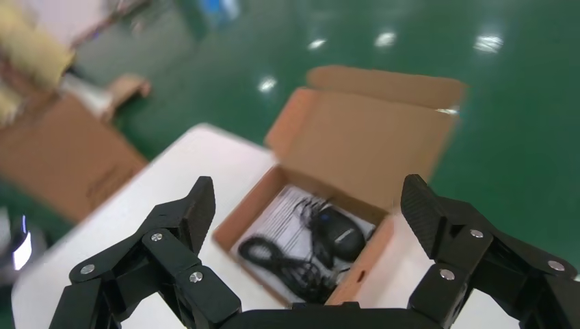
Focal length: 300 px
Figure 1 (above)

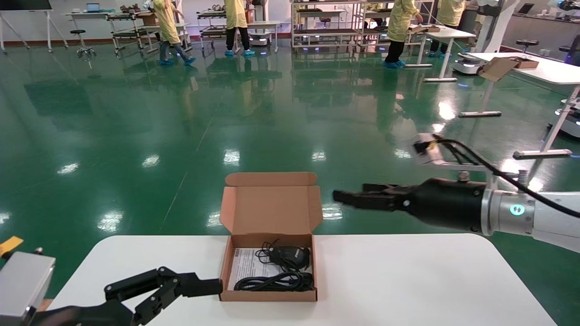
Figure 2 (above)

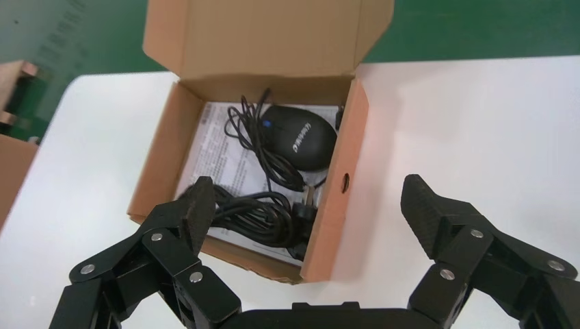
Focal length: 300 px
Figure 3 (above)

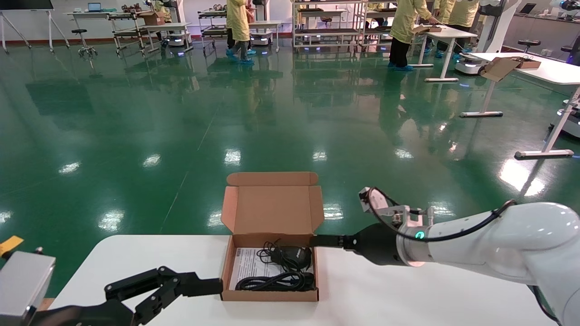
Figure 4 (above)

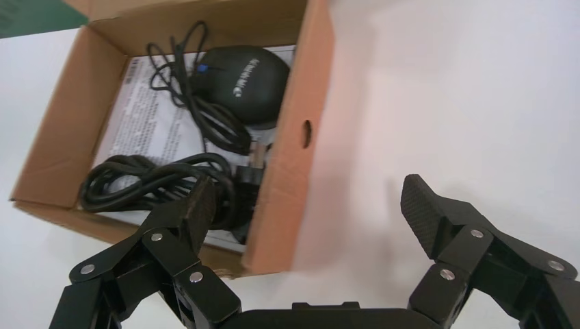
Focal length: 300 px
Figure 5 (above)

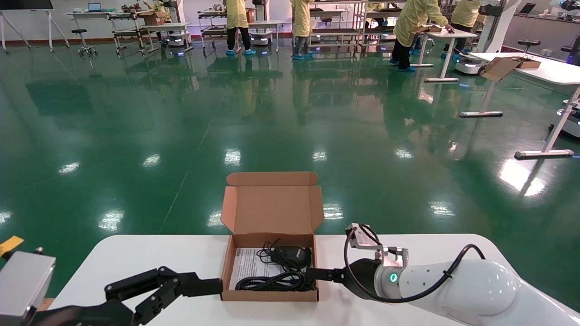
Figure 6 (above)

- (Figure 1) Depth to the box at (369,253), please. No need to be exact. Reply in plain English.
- It's roughly 39 cm from the lens.
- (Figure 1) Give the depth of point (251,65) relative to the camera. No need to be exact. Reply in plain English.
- It's roughly 266 cm from the lens.
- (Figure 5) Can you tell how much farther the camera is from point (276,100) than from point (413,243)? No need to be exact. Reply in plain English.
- 3 cm.
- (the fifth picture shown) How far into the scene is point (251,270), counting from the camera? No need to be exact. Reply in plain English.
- Its depth is about 15 cm.
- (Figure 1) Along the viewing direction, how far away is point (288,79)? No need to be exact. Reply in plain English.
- Roughly 230 cm from the viewpoint.
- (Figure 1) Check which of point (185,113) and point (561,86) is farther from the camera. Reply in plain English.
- Point (185,113), by depth.
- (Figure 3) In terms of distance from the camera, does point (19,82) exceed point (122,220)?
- Yes
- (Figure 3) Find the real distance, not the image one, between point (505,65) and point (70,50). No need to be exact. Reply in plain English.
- I get 308 cm.
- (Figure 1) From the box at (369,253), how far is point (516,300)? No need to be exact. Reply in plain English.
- ~31 cm
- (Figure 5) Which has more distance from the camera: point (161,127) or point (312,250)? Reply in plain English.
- It would be point (161,127).
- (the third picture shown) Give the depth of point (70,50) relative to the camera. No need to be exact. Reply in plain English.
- Roughly 242 cm.
